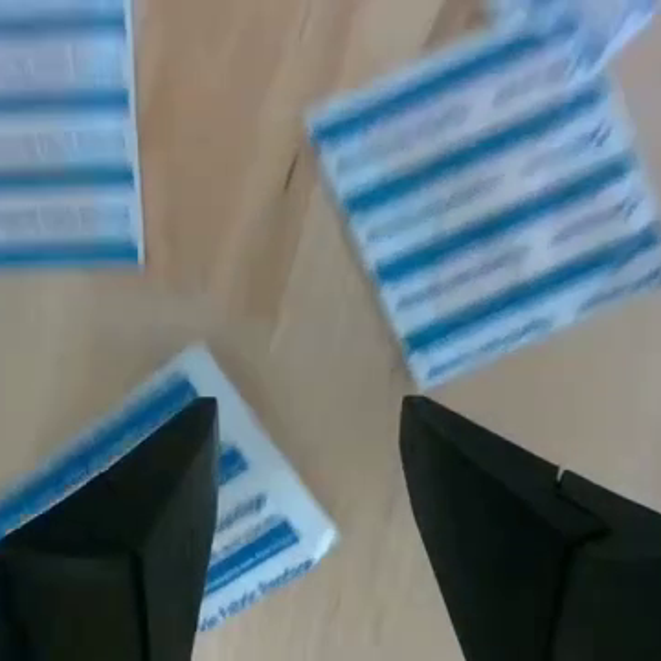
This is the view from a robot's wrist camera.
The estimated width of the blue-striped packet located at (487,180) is 6 cm.
